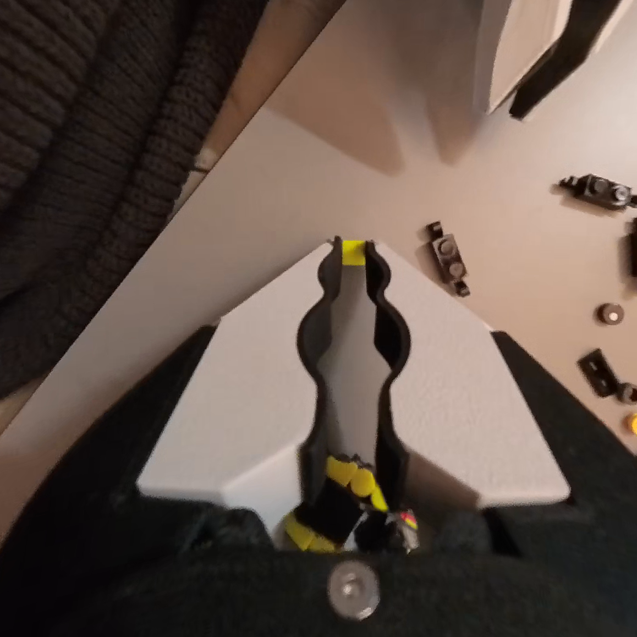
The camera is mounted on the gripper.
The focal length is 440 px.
Relative to the camera, point (499,537) sits at a depth of 61 millimetres.
Judging by eye, point (533,260) is 153 millimetres from the camera.
distance from point (519,302) to point (75,217) is roughly 158 millimetres
Judging by eye, point (213,94) is 163 millimetres from the camera.
Between point (469,427) and point (75,217), the one closer to the camera is point (469,427).
The distance from point (499,537) to point (213,94) is 165 millimetres.
Point (469,427) lies at a distance from point (325,102) of about 124 millimetres.
